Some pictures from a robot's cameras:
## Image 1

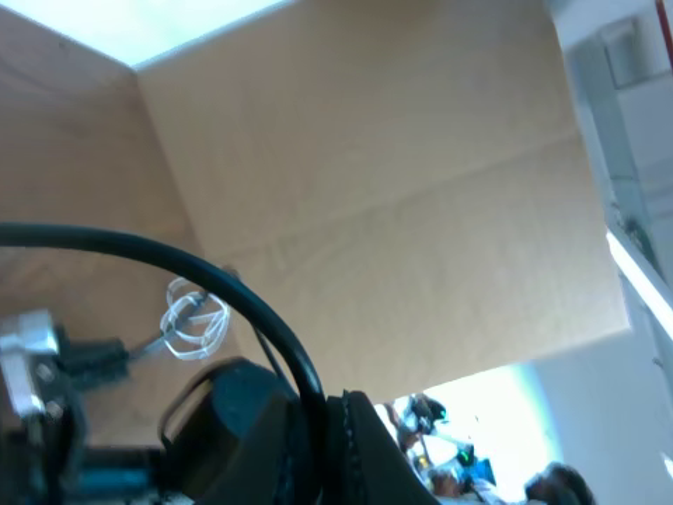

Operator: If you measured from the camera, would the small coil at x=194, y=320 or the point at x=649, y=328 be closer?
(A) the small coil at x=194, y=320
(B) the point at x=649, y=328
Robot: (A) the small coil at x=194, y=320
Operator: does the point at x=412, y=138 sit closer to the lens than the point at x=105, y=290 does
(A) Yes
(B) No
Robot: (B) No
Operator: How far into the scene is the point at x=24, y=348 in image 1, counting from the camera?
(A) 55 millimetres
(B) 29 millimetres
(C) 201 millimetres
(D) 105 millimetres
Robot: (C) 201 millimetres
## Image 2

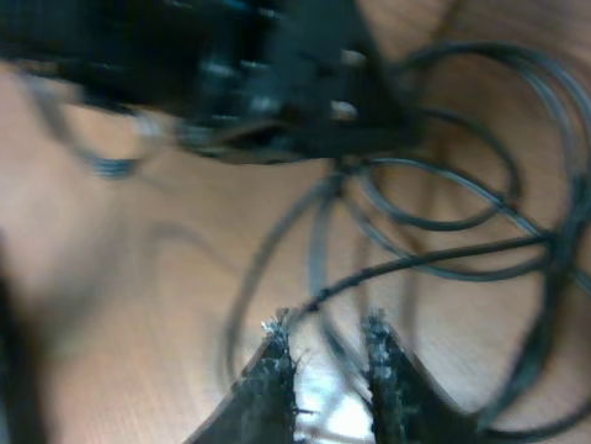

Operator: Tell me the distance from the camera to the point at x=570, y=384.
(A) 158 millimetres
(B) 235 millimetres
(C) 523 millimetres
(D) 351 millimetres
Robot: (A) 158 millimetres
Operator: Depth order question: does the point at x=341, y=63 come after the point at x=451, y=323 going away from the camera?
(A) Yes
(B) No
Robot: (B) No
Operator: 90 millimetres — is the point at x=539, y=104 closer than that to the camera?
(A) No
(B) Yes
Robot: (A) No
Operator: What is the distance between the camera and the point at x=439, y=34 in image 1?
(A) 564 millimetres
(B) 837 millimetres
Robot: (B) 837 millimetres
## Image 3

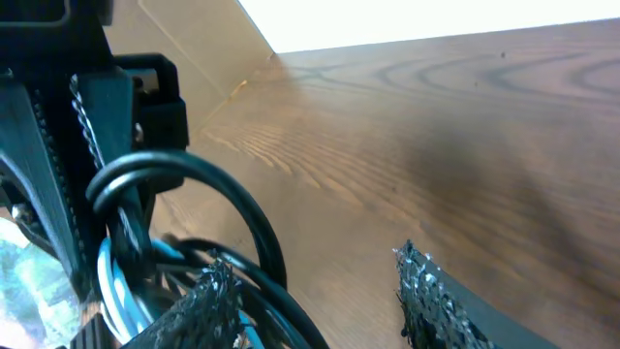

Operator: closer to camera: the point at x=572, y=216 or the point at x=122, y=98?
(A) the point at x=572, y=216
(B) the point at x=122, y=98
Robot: (B) the point at x=122, y=98
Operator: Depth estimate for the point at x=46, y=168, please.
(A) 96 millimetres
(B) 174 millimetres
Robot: (A) 96 millimetres
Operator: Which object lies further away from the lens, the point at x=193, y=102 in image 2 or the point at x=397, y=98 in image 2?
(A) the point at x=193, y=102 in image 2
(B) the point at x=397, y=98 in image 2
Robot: (B) the point at x=397, y=98 in image 2
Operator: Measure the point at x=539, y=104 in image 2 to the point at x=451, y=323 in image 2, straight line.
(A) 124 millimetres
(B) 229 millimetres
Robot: (A) 124 millimetres
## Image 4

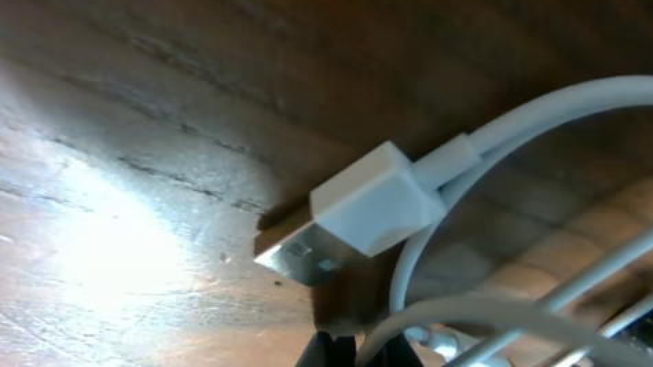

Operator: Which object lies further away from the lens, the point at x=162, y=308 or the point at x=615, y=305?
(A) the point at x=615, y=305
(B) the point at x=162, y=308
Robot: (A) the point at x=615, y=305
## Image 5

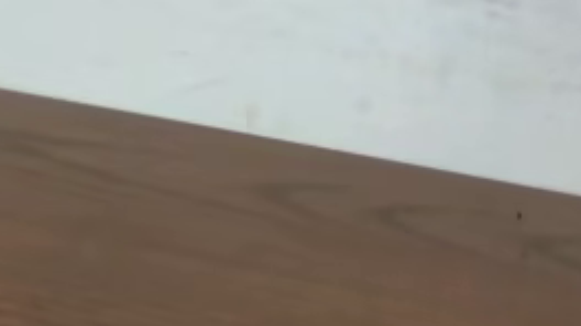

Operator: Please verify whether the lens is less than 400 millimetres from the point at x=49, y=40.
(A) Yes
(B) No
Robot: (B) No
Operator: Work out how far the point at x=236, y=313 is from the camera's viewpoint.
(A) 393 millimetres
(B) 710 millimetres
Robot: (A) 393 millimetres
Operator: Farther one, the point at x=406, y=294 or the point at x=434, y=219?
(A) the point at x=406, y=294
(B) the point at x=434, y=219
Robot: (B) the point at x=434, y=219
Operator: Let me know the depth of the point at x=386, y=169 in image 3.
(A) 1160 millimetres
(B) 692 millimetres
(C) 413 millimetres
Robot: (C) 413 millimetres
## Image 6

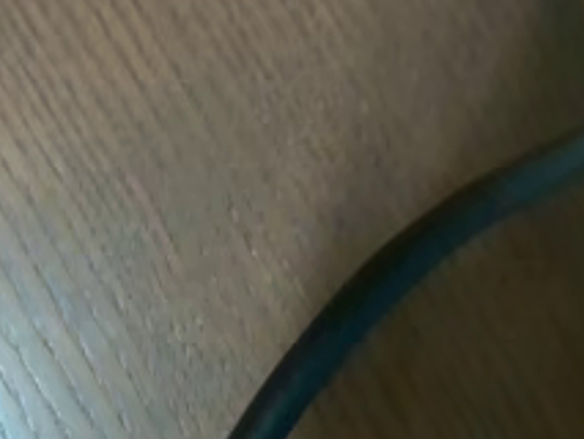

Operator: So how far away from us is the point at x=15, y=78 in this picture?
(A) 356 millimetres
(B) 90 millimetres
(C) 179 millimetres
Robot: (C) 179 millimetres
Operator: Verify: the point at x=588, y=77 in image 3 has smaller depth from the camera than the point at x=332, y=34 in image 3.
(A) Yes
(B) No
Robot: (A) Yes
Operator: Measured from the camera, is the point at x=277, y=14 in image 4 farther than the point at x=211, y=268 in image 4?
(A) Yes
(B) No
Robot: (B) No
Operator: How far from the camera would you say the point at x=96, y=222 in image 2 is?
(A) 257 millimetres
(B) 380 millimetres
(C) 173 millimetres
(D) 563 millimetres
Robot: (B) 380 millimetres
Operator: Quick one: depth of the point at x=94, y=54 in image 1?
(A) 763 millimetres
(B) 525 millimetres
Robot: (A) 763 millimetres
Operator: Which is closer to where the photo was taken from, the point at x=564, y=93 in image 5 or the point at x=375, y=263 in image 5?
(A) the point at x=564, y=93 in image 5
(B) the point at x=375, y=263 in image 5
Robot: (B) the point at x=375, y=263 in image 5
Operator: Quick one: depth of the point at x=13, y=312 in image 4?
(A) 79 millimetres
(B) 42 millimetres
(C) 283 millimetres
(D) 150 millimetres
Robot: (A) 79 millimetres
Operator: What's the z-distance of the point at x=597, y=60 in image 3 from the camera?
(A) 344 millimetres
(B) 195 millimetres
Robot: (A) 344 millimetres
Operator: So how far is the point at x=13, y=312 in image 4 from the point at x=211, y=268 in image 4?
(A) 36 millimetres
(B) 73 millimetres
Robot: (A) 36 millimetres
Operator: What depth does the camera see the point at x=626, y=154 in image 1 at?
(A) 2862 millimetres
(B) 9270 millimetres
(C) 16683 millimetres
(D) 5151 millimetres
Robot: (A) 2862 millimetres
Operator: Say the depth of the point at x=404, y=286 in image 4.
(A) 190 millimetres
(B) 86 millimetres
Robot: (B) 86 millimetres
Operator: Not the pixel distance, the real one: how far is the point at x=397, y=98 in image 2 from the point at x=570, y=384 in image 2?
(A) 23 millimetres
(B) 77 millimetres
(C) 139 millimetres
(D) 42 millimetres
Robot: (C) 139 millimetres
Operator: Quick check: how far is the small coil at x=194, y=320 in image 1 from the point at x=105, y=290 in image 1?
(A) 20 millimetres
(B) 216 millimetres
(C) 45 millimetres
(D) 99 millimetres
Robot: (B) 216 millimetres
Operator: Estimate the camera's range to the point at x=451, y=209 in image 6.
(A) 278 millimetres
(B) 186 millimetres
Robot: (B) 186 millimetres
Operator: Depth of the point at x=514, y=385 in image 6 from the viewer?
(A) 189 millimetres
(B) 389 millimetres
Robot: (A) 189 millimetres
